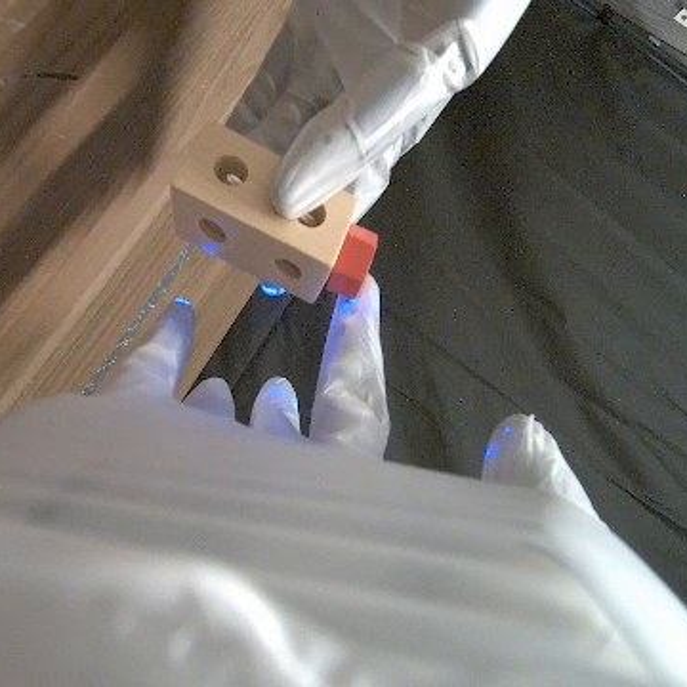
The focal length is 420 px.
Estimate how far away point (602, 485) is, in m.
0.648
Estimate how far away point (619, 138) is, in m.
0.822
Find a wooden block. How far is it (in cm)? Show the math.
Position in the image: (285, 249)
Endpoints: (178, 169), (338, 254)
Size in pixels = √((338 − 178)² + (254 − 169)²) = 181 px
Physical size ≈ 5.5 cm
Depth = focal length × physical size / size in pixels = 420 × 5.5 / 181 = 12.8 cm
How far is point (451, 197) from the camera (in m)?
0.737
